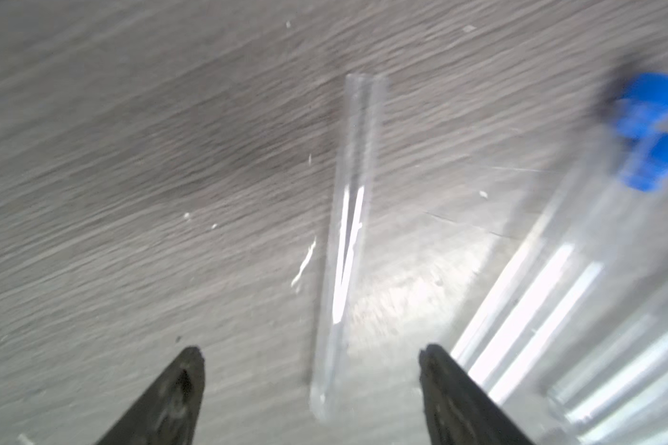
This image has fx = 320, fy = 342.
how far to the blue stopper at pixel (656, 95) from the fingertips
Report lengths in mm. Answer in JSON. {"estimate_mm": 156}
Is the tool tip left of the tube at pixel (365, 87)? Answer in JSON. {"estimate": true}
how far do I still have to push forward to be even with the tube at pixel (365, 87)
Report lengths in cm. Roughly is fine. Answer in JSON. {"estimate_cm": 7}
